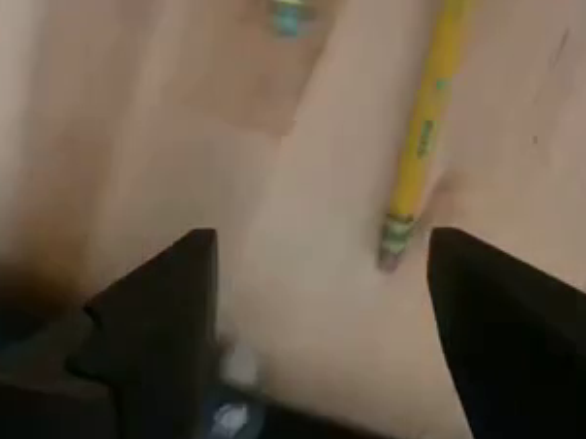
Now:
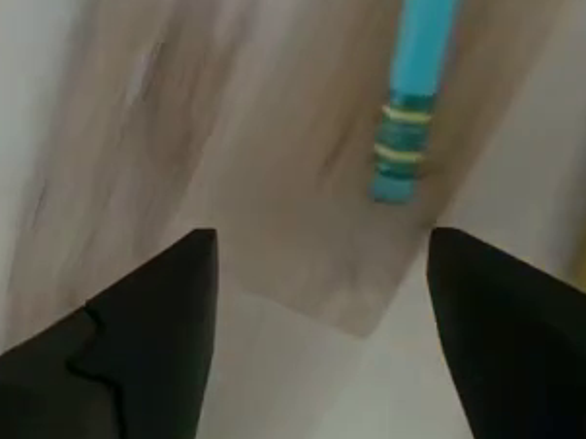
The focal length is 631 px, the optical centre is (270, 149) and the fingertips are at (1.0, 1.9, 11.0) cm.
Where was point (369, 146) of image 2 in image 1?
out of view
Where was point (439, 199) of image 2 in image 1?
[327, 21]
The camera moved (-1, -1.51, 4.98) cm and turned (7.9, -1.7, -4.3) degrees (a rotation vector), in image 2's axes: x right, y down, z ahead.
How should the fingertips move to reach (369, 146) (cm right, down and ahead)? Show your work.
Same point in image 1: out of view, so can't triangulate
Depth by eye ≈ 10.9 cm
Right of the camera = (x - centre x) * depth / focal length = (369 - 270) * 10.9 / 631 = 1.7 cm
Down from the camera = (y - centre y) * depth / focal length = (146 - 149) * 10.9 / 631 = -0.1 cm
Offset = (right, down, depth) - fingertips = (1.7, -0.1, 10.9) - (1.0, 1.9, 11.0) = (0.7, -2.0, -0.1) cm
Is that point where the fingertips would close? no
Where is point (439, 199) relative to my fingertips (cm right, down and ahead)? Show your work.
Same point in image 1: (327, 21)
Lens distortion: small
Without the rotation = (327, 21) rotated by (-7.9, 1.7, 4.3) degrees = (351, 115)
Parallax in x = 351 - 439 = -88 px
Pixels from centre = 351 - 270 = 81 px
Depth = (focal length * move right - pixels from centre * move ahead) / parallax = (631 * (-1) - 81 * 4.98) / (-88) = (-631 - 403.38) / (-88) = -1034.38 / (-88) = 11.8 cm
Right of the camera = (x - centre x) * depth / focal length = (439 - 270) * 11.8 / 631 = 3.2 cm
Down from the camera = (y - centre y) * depth / focal length = (199 - 149) * 11.8 / 631 = 0.9 cm
Offset = (right, down, depth) - fingertips = (3.2, 0.9, 11.8) - (1.0, 1.9, 11.0) = (2.2, -1.0, 0.8) cm
Is that point where the fingertips would close? maybe
